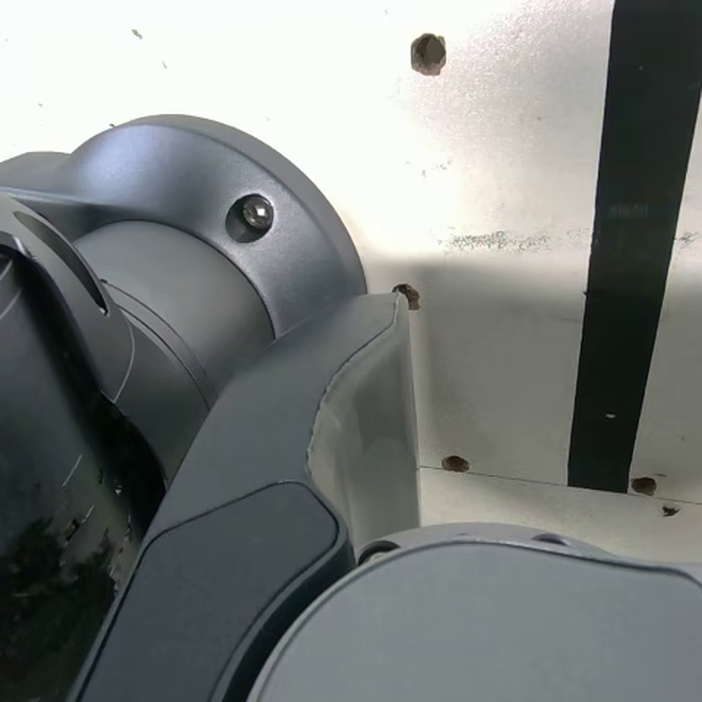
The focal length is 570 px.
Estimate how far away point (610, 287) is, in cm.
15.5
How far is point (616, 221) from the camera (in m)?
0.145
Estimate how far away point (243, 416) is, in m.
0.086
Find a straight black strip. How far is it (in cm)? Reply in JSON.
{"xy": [660, 37], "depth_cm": 12.0}
